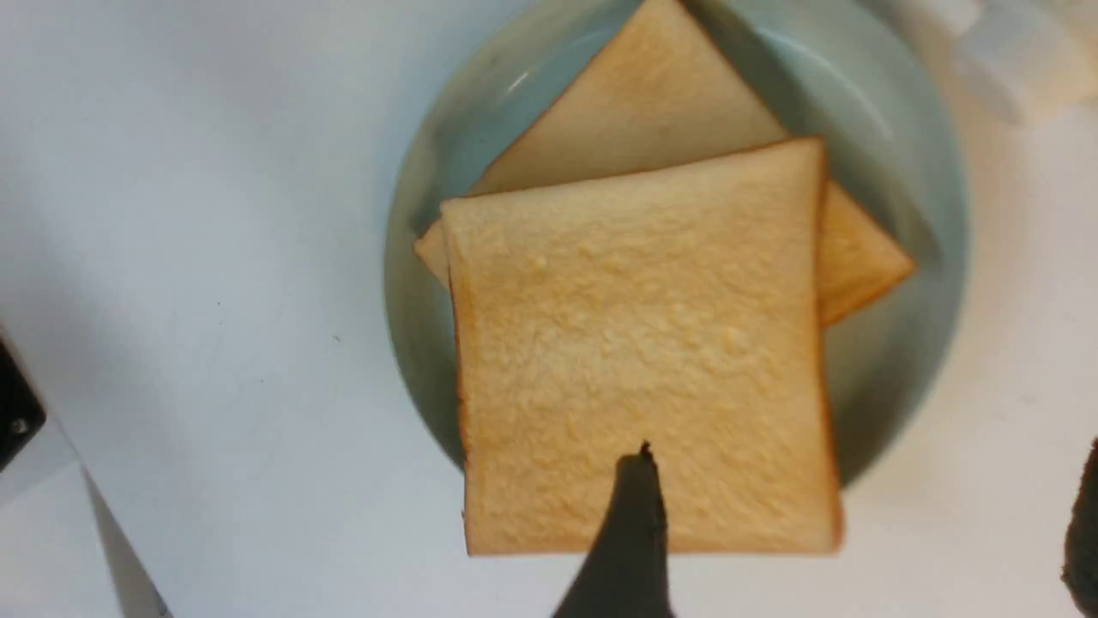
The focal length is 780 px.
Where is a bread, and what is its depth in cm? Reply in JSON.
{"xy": [635, 277], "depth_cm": 24.4}
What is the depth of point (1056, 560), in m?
0.237
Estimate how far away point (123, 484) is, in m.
0.370
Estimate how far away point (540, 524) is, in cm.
25.0
